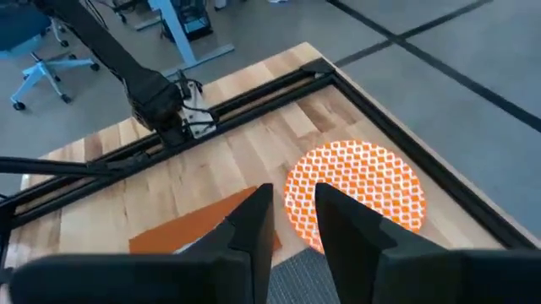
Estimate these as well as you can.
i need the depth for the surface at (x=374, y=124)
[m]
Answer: Close to 0.537 metres.
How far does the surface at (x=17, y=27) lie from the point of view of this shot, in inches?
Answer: Its depth is about 71.2 inches.
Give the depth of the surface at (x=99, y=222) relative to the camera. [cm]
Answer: 51.2 centimetres or so.
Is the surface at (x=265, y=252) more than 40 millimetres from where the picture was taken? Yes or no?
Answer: Yes
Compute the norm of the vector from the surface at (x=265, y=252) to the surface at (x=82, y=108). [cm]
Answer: Just about 245.1 centimetres.
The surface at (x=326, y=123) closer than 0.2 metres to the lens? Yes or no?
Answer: No
